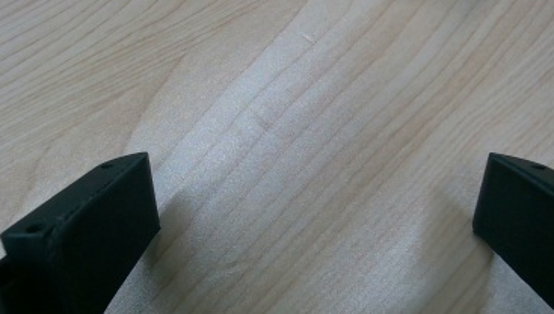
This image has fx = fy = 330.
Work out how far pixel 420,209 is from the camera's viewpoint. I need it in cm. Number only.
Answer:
9.7
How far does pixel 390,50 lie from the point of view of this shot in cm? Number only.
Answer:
12.3
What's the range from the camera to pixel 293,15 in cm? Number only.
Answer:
13.1
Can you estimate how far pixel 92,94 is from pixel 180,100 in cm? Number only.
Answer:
3.2
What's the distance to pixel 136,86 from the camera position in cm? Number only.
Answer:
11.9
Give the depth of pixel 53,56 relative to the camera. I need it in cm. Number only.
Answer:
12.6
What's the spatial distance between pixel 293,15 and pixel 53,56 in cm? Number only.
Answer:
9.2
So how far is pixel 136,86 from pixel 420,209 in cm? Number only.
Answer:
10.4
